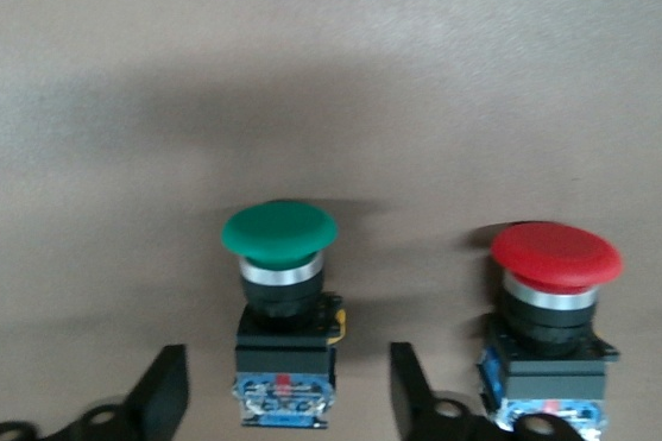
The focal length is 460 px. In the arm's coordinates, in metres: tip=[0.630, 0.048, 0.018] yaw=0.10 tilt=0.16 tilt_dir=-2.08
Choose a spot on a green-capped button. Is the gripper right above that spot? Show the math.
Green-capped button: pixel (279, 304)
Going straight down, the gripper lands at: (287, 360)
Gap right in the image ≈ -0.002 m
Gap up in the image ≈ 0.024 m
Image right, in the arm's axes = (cos(yaw), sin(yaw)) = (cos(0.10), sin(0.10)) = (0.995, 0.100)
Image up, in the arm's axes = (-sin(yaw), cos(yaw)) = (-0.100, 0.995)
Move = gap right × image right + gap up × image up = -0.002 × (0.995, 0.100) + 0.024 × (-0.100, 0.995) = (-0.004, 0.024) m
Goal = tip + move = (0.630, 0.048) + (-0.004, 0.024) = (0.626, 0.072) m
Distance to move = √((-0.004)² + 0.024²) = 0.024 m
Lined up (within 0.02 m)? 0.024 ≥ 0.02, so no
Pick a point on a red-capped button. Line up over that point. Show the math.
Red-capped button: pixel (553, 298)
Going straight down, the gripper lands at: (287, 360)
Gap right in the image ≈ 0.086 m
Gap up in the image ≈ 0.030 m
Image right, in the arm's axes = (cos(yaw), sin(yaw)) = (cos(0.10), sin(0.10)) = (0.995, 0.100)
Image up, in the arm's axes = (-sin(yaw), cos(yaw)) = (-0.100, 0.995)
Move = gap right × image right + gap up × image up = 0.086 × (0.995, 0.100) + 0.030 × (-0.100, 0.995) = (0.083, 0.038) m
Goal = tip + move = (0.630, 0.048) + (0.083, 0.038) = (0.713, 0.086) m
Distance to move = √(0.083² + 0.038²) = 0.091 m
Lined up to begin with (within 0.02 m)? 0.091 ≥ 0.02, so no
